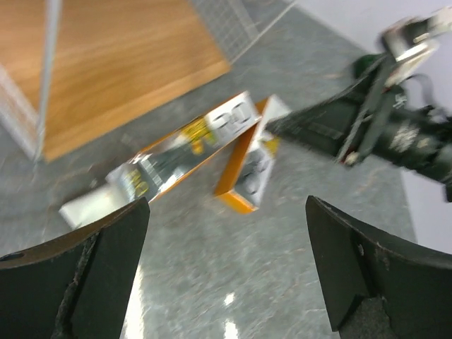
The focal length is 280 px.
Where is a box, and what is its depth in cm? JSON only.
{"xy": [245, 176], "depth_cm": 36.0}
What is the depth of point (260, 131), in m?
0.40
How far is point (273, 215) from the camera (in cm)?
43.0
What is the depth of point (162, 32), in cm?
37.5
